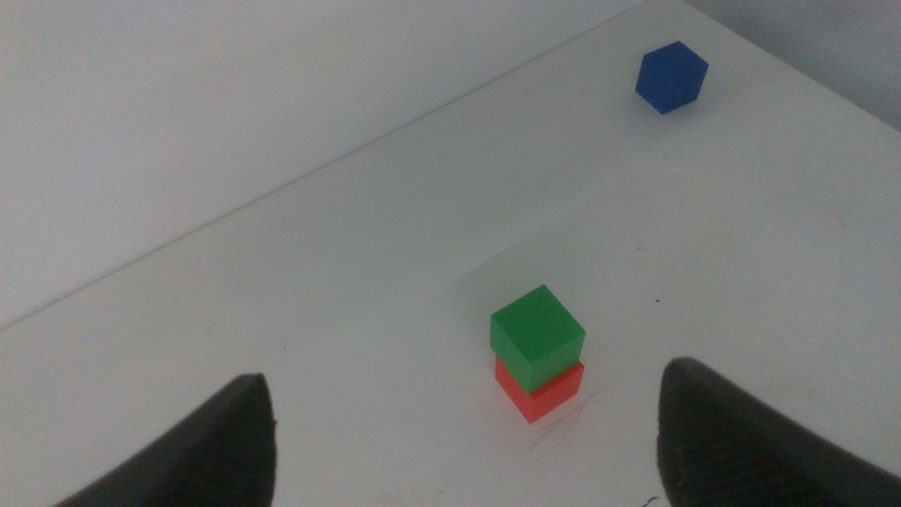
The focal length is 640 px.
How far do the arm's fingertips sit from the green cube located at column 537, row 331? Reply in plain English.
The Euclidean distance from the gripper fingertips to the green cube located at column 537, row 331 is 0.337m.
